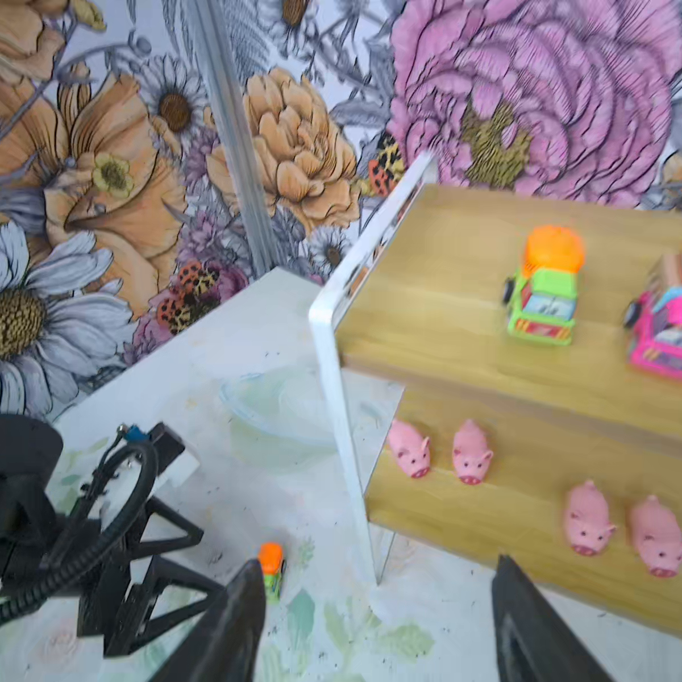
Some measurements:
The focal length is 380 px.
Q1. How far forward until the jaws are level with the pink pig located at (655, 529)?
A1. About 12.8 centimetres along the axis.

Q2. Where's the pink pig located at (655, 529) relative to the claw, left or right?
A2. Right, no doubt.

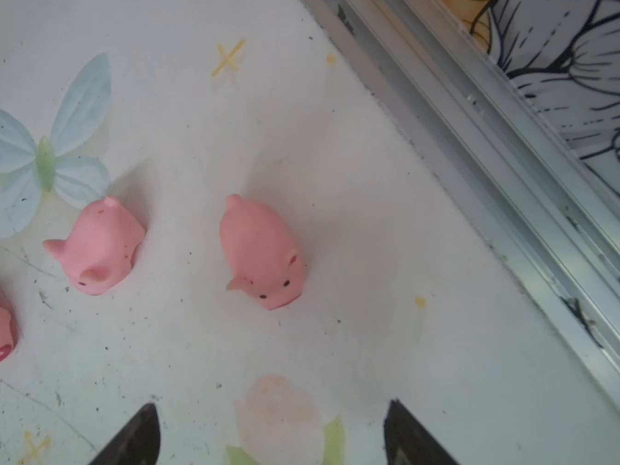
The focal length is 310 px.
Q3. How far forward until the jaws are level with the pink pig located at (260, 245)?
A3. About 5.2 centimetres along the axis.

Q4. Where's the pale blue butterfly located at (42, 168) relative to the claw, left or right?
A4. Left, no doubt.

